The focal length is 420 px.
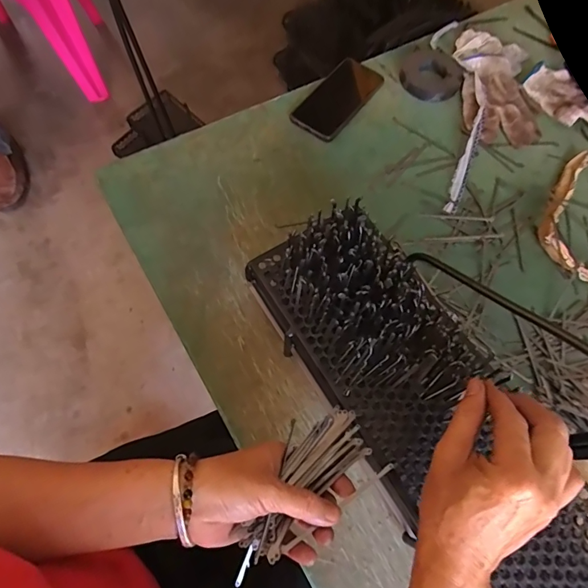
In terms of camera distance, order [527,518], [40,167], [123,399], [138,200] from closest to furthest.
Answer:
[527,518] < [138,200] < [123,399] < [40,167]

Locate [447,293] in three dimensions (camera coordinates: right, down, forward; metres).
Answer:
(0.192, -0.001, 0.520)

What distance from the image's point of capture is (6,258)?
3.971 ft

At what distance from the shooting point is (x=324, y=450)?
34.8 centimetres

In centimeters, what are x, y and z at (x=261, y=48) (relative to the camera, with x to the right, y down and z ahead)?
(-12.2, -92.8, 156.8)

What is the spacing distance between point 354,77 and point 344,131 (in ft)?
0.342

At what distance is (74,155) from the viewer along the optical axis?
136.6 cm

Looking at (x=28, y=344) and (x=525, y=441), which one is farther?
(x=28, y=344)

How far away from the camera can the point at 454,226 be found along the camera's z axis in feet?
1.854

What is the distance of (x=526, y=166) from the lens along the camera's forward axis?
615 millimetres

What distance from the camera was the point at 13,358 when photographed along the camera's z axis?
109.7 cm

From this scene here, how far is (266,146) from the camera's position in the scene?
60.2 centimetres

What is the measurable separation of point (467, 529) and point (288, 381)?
0.803ft

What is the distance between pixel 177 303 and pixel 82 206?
0.991 meters

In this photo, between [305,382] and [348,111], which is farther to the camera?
[348,111]

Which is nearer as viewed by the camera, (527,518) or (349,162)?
(527,518)

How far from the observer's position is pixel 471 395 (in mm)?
304

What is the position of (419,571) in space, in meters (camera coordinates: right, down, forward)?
(0.078, 0.174, 0.260)

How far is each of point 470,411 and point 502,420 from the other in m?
0.024

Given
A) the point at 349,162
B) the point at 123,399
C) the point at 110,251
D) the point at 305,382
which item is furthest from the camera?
the point at 110,251

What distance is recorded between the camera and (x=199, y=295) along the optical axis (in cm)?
49.8

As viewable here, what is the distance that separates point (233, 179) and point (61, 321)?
801mm

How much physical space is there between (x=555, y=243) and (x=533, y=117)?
0.245m
